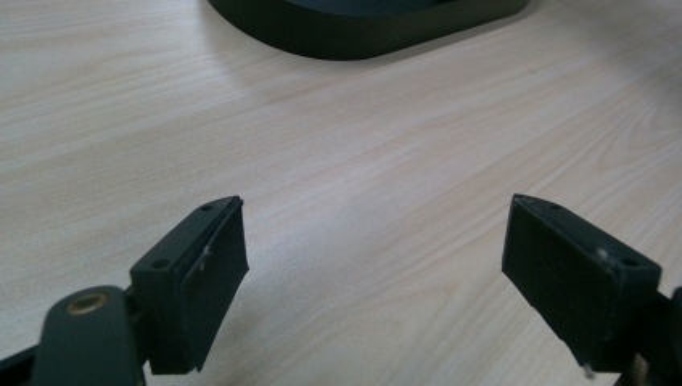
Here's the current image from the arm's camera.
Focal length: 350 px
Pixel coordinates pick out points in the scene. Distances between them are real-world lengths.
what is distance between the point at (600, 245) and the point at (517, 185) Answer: approx. 5.2 inches
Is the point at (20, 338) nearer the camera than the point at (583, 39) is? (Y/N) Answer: Y
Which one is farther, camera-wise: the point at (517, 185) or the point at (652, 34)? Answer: the point at (652, 34)
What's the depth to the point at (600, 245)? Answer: approx. 2.7 inches
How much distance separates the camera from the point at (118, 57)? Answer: approx. 6.6 inches
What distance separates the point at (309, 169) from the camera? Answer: approx. 6.5 inches
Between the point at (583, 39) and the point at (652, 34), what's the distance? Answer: approx. 3.9 inches
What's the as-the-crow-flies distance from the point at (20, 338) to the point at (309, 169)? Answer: approx. 4.6 inches
